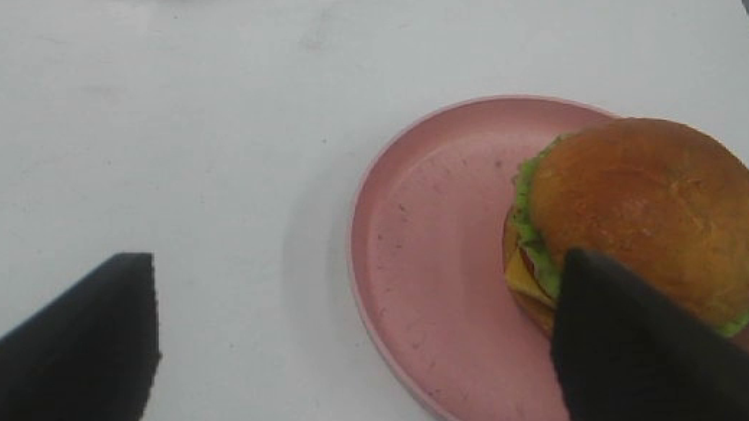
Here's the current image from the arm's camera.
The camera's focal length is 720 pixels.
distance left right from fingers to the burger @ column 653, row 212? 12.5 cm right.
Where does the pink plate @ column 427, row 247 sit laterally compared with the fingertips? 4.5 cm right.
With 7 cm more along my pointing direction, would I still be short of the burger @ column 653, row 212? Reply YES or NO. YES.
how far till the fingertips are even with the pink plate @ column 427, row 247 24.2 cm.
